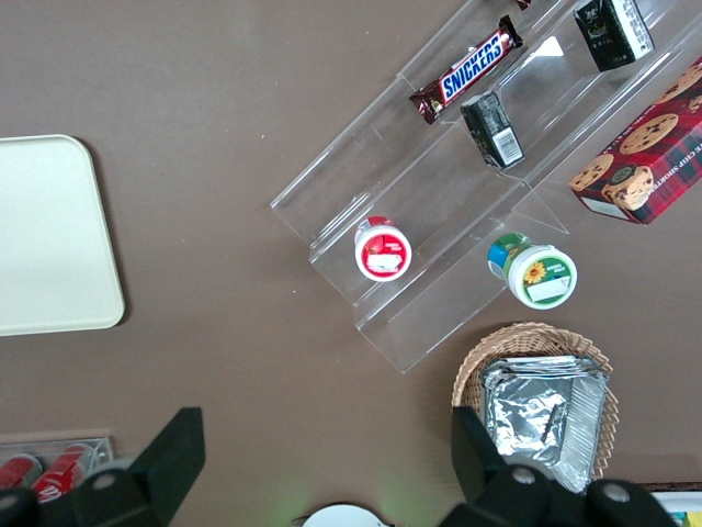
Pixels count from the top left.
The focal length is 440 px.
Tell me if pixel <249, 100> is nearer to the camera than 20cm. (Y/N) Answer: N
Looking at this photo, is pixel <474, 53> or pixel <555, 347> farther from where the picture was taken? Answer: pixel <555, 347>
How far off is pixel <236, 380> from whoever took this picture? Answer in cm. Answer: 62.5cm
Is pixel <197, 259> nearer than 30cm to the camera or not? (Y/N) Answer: N
